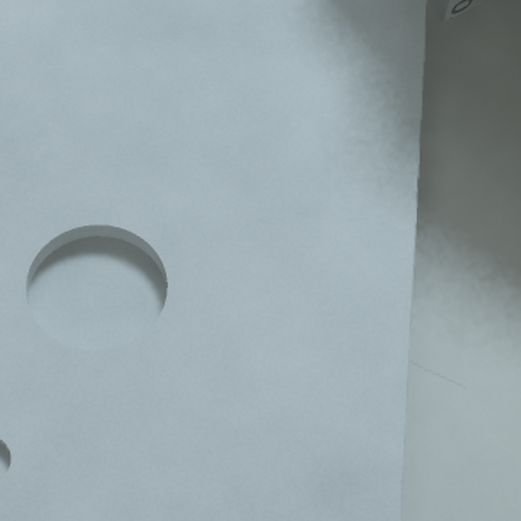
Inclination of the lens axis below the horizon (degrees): 61
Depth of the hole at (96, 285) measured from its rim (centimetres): 0.6
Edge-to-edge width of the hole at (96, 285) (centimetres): 3.7
